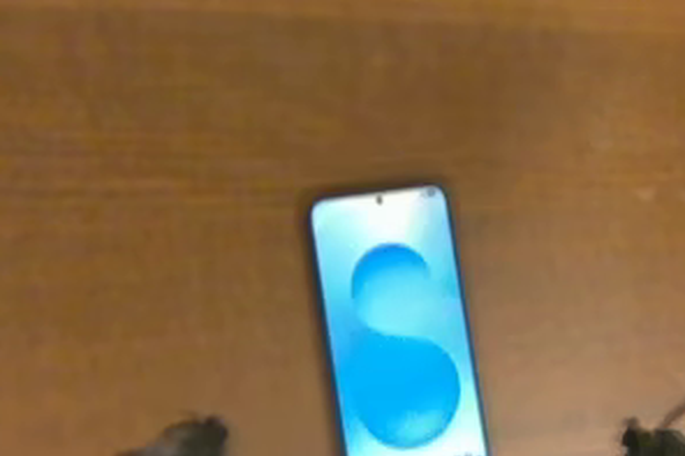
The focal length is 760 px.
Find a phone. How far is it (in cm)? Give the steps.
Location: (413, 436)
Endpoints: (331, 360), (469, 339)
Size in the image = sqrt((469 - 331)**2 + (360 - 339)**2) = 140 px
Physical size ~ 7.2 cm
Depth = focal length * physical size / size in the image = 760 * 7.2 / 140 = 39.1 cm
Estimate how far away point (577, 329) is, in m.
0.431
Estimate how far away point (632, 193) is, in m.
0.458
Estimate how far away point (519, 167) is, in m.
0.431
